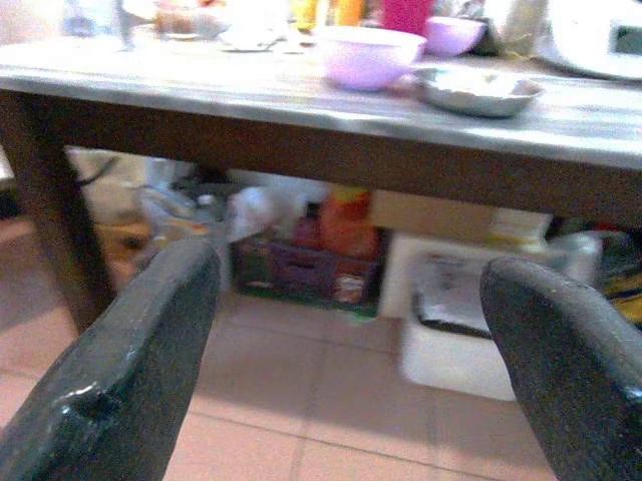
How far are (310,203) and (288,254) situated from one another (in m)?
0.16

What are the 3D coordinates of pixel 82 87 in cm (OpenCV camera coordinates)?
(-28.1, -17.6, 47.0)

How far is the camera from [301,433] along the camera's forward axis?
2.904 feet

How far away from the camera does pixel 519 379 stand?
0.09 meters

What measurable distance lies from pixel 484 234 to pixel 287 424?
2.116 ft

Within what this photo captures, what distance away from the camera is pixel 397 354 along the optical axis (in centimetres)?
108.1

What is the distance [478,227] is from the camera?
998 millimetres

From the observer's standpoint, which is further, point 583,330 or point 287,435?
point 287,435

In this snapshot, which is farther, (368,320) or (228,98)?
(368,320)

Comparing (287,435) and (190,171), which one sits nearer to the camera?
(287,435)

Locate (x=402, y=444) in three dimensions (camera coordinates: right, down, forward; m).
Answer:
(0.168, 0.443, 0.877)

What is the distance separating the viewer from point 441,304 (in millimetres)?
865

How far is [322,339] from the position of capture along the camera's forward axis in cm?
111.0

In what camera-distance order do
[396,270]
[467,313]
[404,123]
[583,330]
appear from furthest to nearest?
[396,270] → [467,313] → [404,123] → [583,330]

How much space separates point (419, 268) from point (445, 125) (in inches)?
22.63

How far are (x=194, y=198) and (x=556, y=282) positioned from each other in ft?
3.38

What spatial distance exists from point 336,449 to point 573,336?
899 mm

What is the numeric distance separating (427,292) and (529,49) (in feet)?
1.90

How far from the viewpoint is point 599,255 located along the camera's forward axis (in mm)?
945

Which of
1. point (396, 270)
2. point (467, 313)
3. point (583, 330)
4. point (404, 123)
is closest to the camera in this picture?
point (583, 330)

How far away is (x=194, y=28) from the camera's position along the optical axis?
0.78m

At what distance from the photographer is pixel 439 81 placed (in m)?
0.54

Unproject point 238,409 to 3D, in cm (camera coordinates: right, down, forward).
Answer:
(-19.6, 38.5, 92.0)
